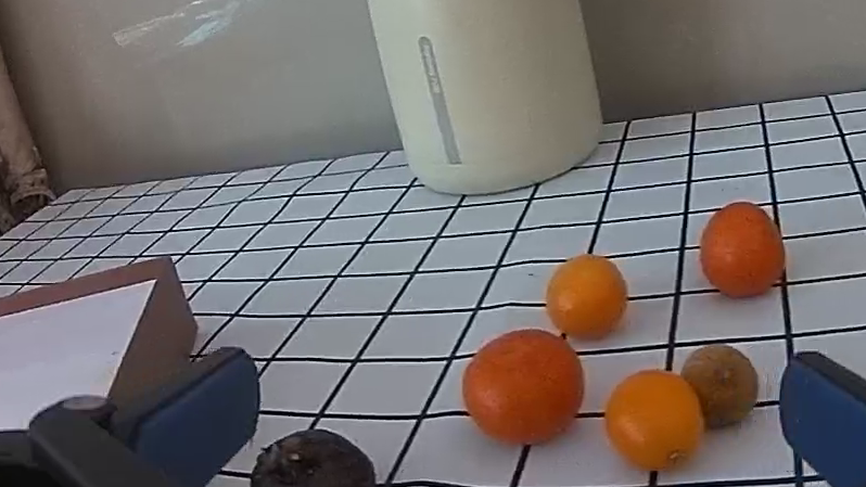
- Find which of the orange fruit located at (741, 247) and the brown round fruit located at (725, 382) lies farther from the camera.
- the orange fruit
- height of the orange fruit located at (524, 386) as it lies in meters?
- 0.035 m
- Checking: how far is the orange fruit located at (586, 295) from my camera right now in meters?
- 0.316 m
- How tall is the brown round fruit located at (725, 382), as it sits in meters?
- 0.024 m
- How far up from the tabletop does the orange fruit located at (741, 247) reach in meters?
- 0.034 m
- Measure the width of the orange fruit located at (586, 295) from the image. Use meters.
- 0.032 m
